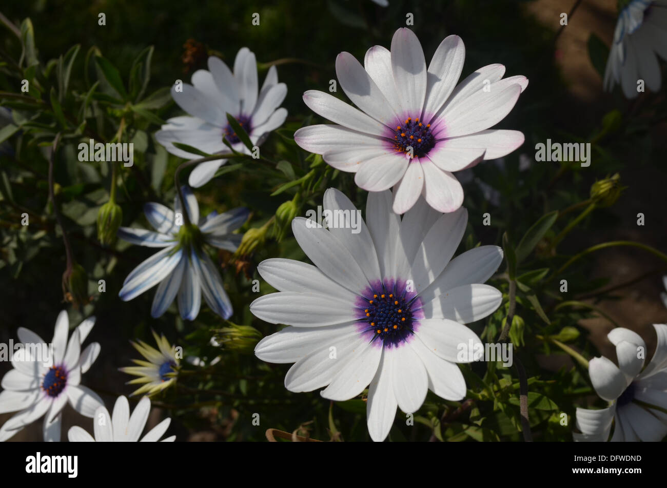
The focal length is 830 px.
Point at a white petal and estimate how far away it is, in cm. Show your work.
Pixel: (299, 341)
Edges: (255, 353), (357, 327)
Span in pixels = √((357 - 255)² + (353 - 327)²) = 105 px
Actual span ≈ 2.7 cm
Depth = focal length × actual span / span in pixels = 830 × 2.7 / 105 = 21.3 cm
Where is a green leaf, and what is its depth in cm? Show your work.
Pixel: (66, 71)
Edges: (59, 100), (72, 46)
Span in pixels = √((72 - 59)² + (100 - 46)²) = 56 px
Actual span ≈ 1.8 cm
Depth = focal length × actual span / span in pixels = 830 × 1.8 / 56 = 26.7 cm
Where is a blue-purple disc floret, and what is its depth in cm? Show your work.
Pixel: (389, 312)
Edges: (384, 280), (395, 347)
Span in pixels = √((395 - 384)² + (347 - 280)²) = 68 px
Actual span ≈ 1.8 cm
Depth = focal length × actual span / span in pixels = 830 × 1.8 / 68 = 22.0 cm
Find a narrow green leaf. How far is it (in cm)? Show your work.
Pixel: (535, 235)
Edges: (516, 261), (556, 211)
Span in pixels = √((556 - 516)² + (261 - 211)²) = 64 px
Actual span ≈ 1.9 cm
Depth = focal length × actual span / span in pixels = 830 × 1.9 / 64 = 24.6 cm
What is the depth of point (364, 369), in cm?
21.2
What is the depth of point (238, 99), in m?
0.273
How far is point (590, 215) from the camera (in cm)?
31.2
